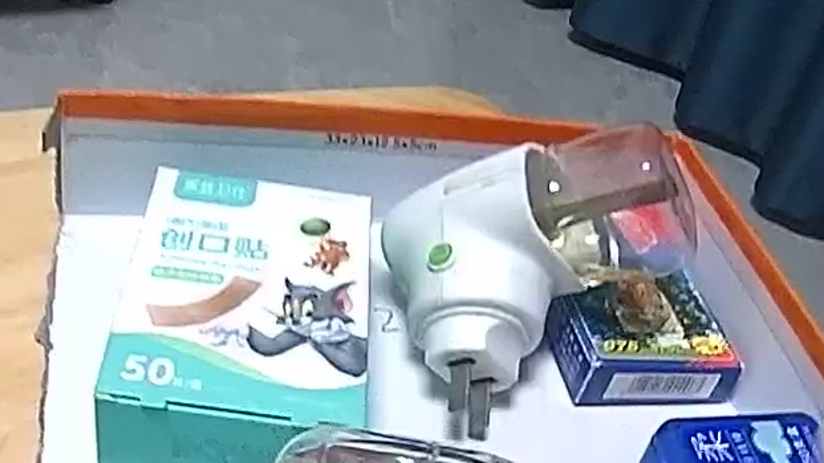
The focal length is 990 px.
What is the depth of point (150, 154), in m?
0.323
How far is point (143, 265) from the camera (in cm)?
27.3
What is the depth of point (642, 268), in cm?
31.6
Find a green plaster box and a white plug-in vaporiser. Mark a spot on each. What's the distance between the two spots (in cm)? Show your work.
Green plaster box: at (238, 338), depth ≈ 25.9 cm
White plug-in vaporiser: at (524, 226), depth ≈ 28.3 cm
Difference in the image plane ≈ 8.4 cm
Depth difference = 28.3 - 25.9 = 2.4 cm
Straight-line distance = sqrt(difference in the image plane^2 + depth difference^2) = sqrt(8.4^2 + 2.4^2) = 8.7 cm
